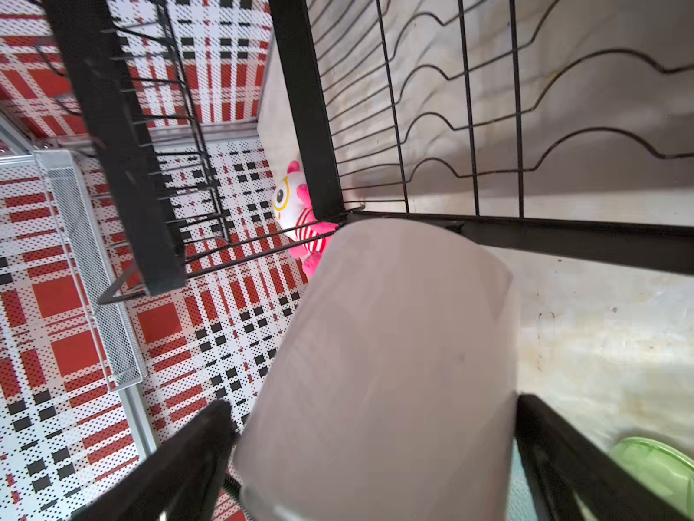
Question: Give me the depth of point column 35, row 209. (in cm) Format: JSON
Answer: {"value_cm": 66.9}

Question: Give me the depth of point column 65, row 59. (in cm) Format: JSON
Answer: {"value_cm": 14.4}

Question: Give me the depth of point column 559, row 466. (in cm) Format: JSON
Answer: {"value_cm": 7.4}

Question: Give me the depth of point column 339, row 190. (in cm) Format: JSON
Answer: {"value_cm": 43.8}

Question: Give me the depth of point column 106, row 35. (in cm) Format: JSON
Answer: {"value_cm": 14.6}

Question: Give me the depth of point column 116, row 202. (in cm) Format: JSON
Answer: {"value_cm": 15.7}

